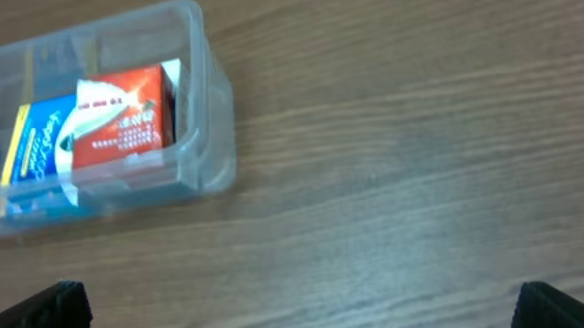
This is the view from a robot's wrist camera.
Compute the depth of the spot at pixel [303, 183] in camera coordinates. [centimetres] About 36 centimetres
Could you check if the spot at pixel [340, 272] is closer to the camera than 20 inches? Yes
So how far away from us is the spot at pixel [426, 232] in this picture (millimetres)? About 323 millimetres
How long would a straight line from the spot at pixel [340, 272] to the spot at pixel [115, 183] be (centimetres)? About 18 centimetres
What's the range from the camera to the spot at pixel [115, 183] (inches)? About 13 inches
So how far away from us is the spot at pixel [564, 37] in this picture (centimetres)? About 35 centimetres
